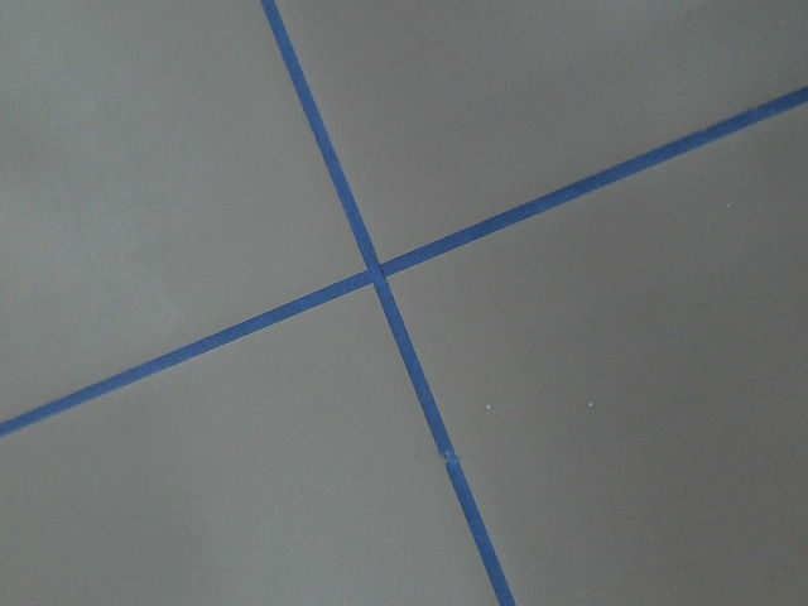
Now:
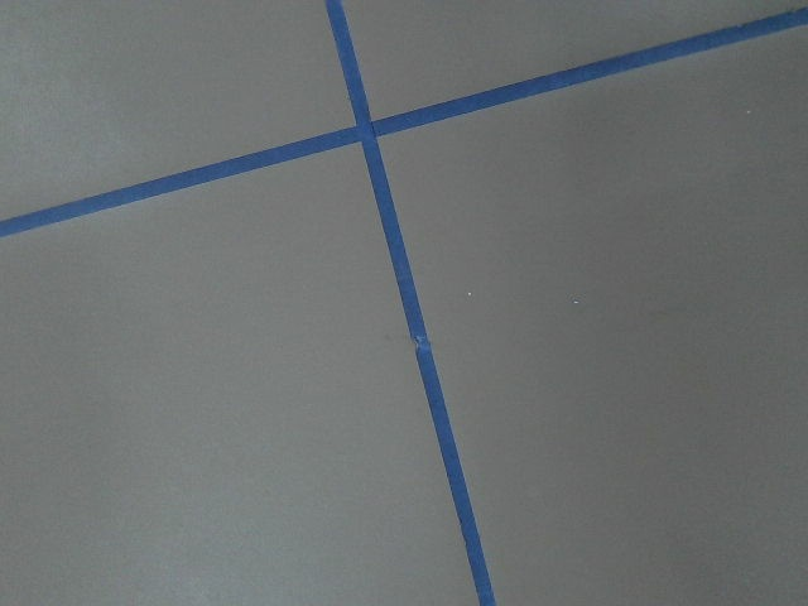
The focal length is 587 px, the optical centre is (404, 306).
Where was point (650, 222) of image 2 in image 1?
[650, 321]
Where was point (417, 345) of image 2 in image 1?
[446, 460]
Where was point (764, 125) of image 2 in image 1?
[746, 216]
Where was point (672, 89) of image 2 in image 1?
[649, 196]
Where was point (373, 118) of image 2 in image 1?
[380, 260]
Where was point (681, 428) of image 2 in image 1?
[716, 517]
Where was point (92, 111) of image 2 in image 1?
[148, 287]
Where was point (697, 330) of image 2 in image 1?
[715, 418]
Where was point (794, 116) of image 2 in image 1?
[775, 203]
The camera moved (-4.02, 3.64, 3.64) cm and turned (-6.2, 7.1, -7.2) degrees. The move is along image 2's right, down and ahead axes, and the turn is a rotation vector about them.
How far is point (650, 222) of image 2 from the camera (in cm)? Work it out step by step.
In image 1: (650, 321)
Lens distortion: small
Corrected for the turn = (650, 321) rotated by (6.2, -7.1, 7.2) degrees = (569, 283)
Parallax in x = 569 − 650 = -81 px
Pixels from centre = 569 − 404 = 165 px
Depth = (focal length × move right − pixels from centre × move ahead) ÷ parallax = (587 × (-4.02) − 165 × 3.64) ÷ (-81) = (-2359.74 − 600.6) ÷ (-81) = -2960.34 ÷ (-81) = 36.5 cm
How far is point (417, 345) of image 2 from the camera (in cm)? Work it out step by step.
In image 1: (446, 460)
Lens distortion: small
Corrected for the turn = (446, 460) rotated by (6.2, -7.1, 7.2) degrees = (358, 393)
Parallax in x = 358 − 417 = -59 px
Pixels from centre = 358 − 404 = -46 px
Depth = (focal length × move right − pixels from centre × move ahead) ÷ parallax = (587 × (-4.02) − (-46) × 3.64) ÷ (-59) = (-2359.74 − (-167.44)) ÷ (-59) = -2192.3 ÷ (-59) = 37.2 cm
